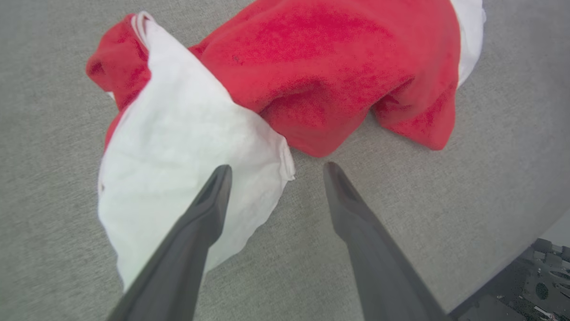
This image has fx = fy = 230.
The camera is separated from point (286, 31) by 10 centimeters.
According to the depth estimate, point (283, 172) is 14 centimeters from the camera.
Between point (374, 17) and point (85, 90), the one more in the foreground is point (374, 17).
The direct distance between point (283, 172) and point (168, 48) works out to 9 centimeters.
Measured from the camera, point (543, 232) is 18 centimeters away.
